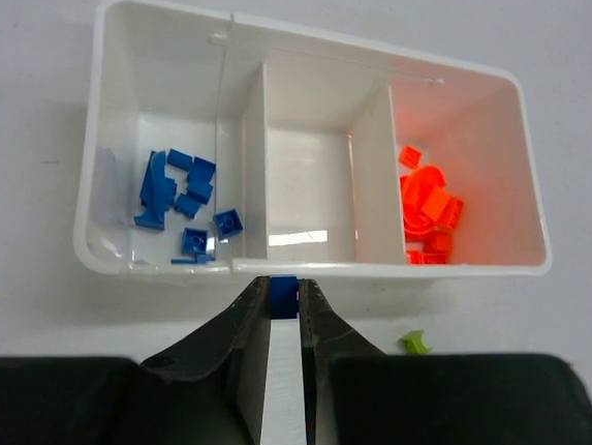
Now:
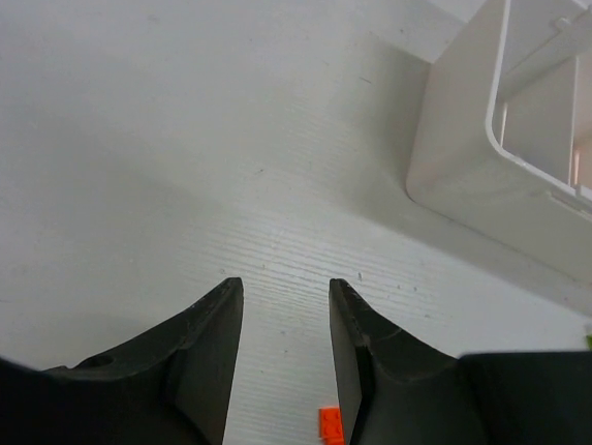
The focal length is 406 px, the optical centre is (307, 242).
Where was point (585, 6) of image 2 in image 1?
[227, 17]
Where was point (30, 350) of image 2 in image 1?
out of view
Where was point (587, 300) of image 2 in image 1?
[395, 299]
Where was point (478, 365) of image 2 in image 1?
on the gripper
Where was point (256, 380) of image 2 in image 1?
out of view
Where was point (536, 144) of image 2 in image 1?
[255, 174]
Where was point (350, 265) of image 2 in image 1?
hidden
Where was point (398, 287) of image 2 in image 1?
hidden
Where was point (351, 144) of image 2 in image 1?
[47, 246]
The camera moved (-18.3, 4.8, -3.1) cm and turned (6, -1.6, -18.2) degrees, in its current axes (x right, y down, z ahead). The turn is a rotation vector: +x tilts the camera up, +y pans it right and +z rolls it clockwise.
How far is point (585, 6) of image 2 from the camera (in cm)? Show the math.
In image 1: (227, 17)
Lens distortion: small
Without the rotation = (227, 17) rotated by (-6, 1.6, 18.2) degrees = (306, 59)
Parallax in x = 306 - 585 = -279 px
Pixels from centre = 306 - 307 = -1 px
Depth = (focal length · move right - pixels from centre · move ahead) / parallax = (406 · (-18.3) - (-1) · (-3.1)) / (-279) = (-7429.8 - 3.1) / (-279) = -7432.9 / (-279) = 26.6 cm
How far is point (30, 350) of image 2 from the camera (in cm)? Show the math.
In image 1: out of view, so can't triangulate
Depth ≈ 19.3 cm
